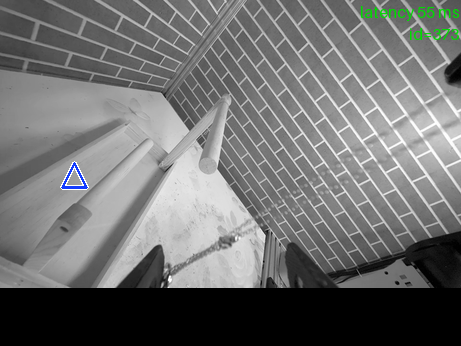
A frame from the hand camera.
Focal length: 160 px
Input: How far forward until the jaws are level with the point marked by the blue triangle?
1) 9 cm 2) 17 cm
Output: 2) 17 cm
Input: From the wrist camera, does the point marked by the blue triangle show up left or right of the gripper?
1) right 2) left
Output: 2) left
